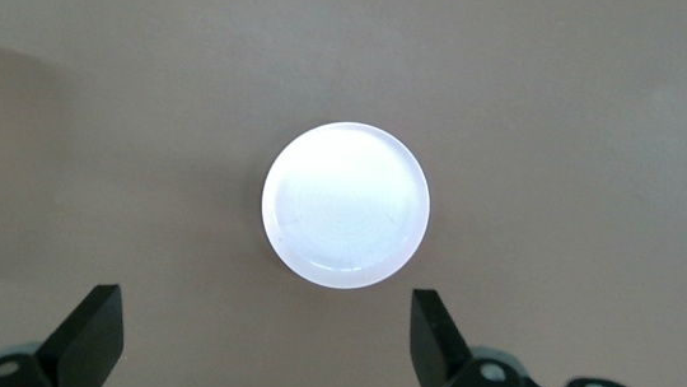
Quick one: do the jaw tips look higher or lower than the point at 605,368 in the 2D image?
Higher
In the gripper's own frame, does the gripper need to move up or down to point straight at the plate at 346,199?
Down
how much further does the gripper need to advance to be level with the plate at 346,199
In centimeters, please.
Roughly 38.1 cm
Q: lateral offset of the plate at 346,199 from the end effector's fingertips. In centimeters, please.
Right 6.3 cm
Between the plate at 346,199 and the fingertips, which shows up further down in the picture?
The fingertips
